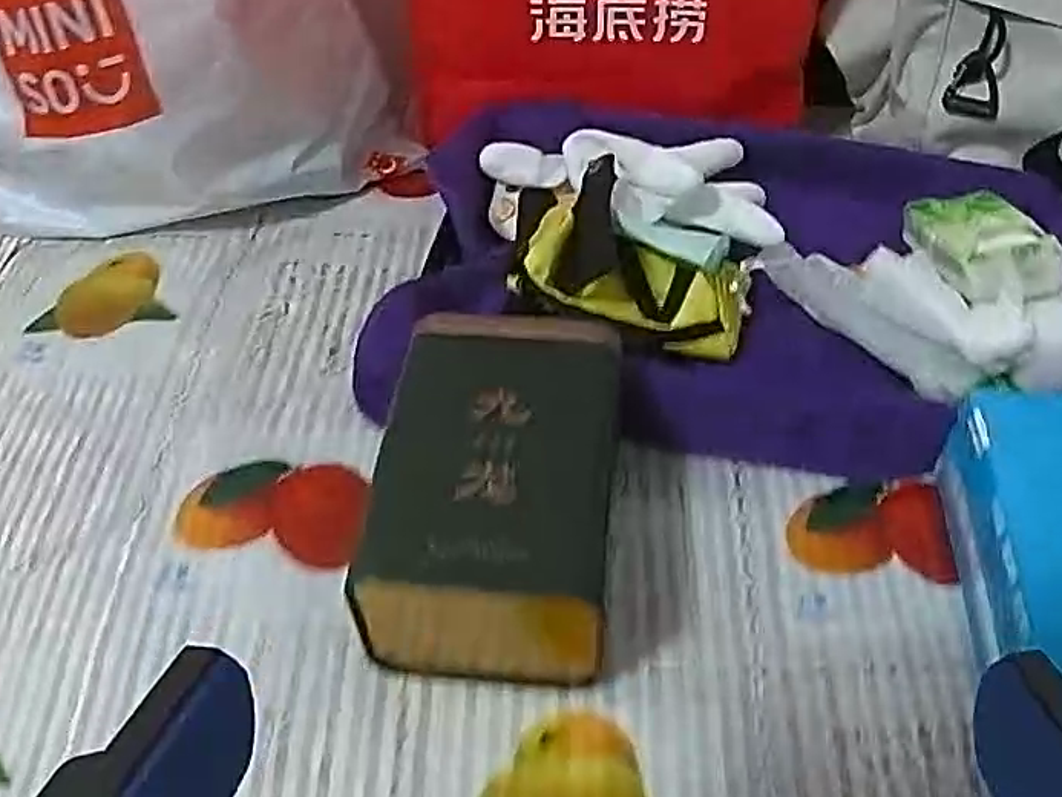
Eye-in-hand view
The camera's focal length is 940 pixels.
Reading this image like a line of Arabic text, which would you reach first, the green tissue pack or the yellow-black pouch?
the green tissue pack
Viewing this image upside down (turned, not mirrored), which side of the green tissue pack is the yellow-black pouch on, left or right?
right
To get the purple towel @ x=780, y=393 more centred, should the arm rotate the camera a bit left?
no
